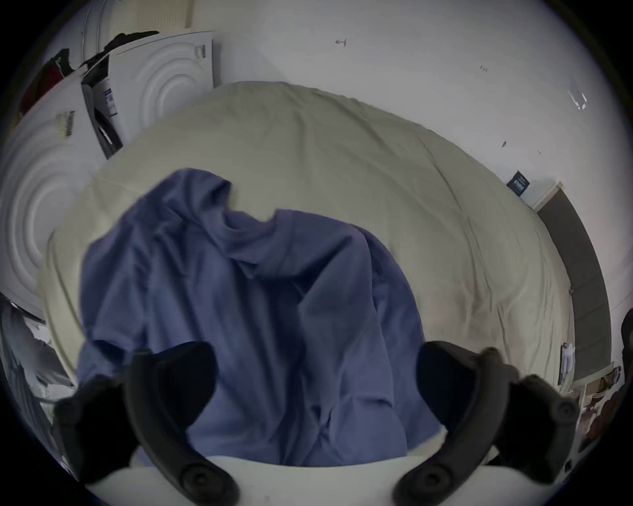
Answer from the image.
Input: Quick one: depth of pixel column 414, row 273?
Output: Roughly 19.7 cm from the viewpoint.
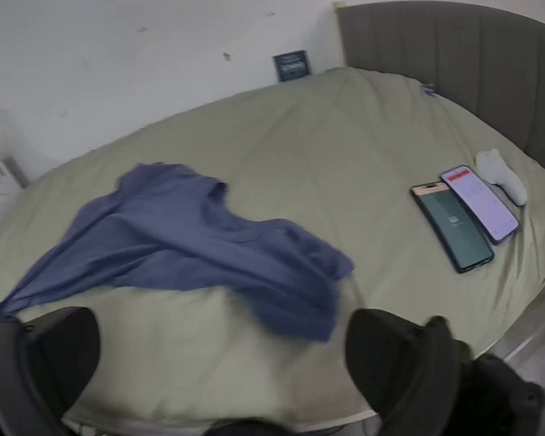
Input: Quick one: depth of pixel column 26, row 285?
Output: Roughly 29.7 cm from the viewpoint.
